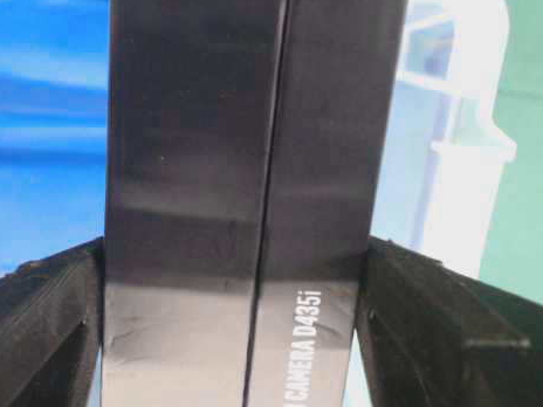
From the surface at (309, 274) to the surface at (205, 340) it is 2.5cm.
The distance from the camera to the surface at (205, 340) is 15.0cm.
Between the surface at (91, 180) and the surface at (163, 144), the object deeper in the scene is the surface at (91, 180).
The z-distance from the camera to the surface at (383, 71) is 13.5cm.
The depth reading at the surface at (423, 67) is 30.7cm.
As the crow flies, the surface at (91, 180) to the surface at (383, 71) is 28.9cm.
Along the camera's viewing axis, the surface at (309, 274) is 14.7cm out.
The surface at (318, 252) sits 14.5cm from the camera.
